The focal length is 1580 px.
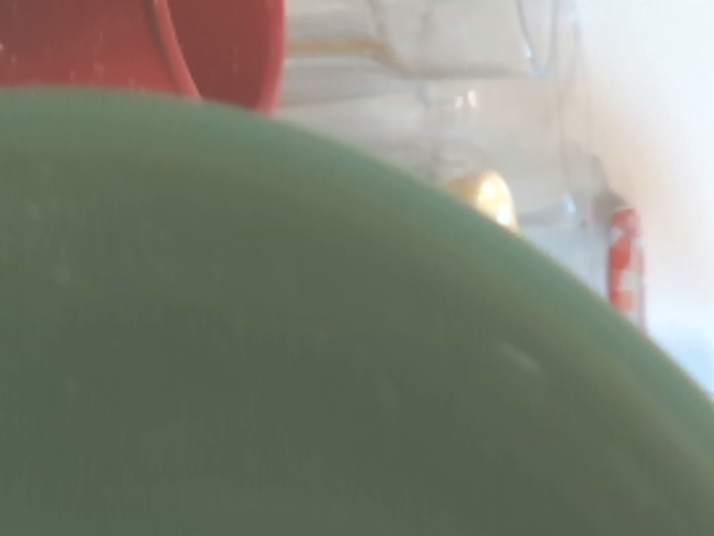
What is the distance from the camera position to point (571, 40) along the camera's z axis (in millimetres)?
593

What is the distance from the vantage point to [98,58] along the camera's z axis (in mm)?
333

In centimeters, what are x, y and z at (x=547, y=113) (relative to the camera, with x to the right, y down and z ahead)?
(7.1, -5.7, 58.3)

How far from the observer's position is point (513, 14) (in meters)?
0.52

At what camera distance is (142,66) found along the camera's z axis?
0.33m

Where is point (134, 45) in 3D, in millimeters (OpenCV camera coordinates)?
(-45, -46, 329)

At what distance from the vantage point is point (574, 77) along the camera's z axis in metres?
0.60

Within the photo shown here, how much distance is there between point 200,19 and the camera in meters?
0.39

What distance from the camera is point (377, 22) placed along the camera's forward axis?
527 millimetres

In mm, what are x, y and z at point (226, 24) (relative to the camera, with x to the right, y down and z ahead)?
(-32, -60, 391)

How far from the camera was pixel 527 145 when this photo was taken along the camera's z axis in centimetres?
58.7

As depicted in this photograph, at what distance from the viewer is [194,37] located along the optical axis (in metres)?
0.39
